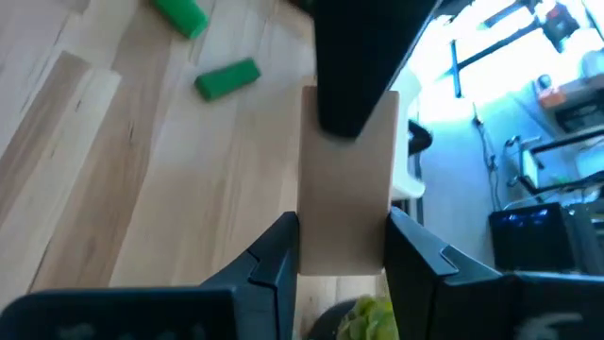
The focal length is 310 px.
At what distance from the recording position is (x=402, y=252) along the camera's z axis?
2.90 inches

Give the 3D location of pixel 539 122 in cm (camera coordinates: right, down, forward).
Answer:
(325.9, -67.0, 426.9)

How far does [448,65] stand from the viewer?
3.096m

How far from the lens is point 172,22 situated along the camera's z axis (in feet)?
1.026

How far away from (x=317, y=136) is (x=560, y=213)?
296.7 cm

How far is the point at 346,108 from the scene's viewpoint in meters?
0.089

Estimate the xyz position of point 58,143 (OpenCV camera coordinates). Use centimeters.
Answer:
(-19.0, -2.0, 23.0)

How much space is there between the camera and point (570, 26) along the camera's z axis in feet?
8.117

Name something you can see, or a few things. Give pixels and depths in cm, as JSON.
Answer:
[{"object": "tan block", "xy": [344, 179], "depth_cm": 10.2}]

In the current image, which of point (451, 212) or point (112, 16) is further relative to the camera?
point (451, 212)

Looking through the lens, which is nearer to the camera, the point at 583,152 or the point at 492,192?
the point at 492,192

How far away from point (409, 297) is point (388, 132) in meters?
0.050

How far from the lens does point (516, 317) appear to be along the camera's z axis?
0.128ft

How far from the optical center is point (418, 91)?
44.3 cm

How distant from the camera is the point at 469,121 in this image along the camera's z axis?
2.982 meters

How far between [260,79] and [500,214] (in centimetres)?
290.8

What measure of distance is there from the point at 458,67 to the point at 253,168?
11.032ft

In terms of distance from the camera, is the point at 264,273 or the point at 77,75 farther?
the point at 77,75
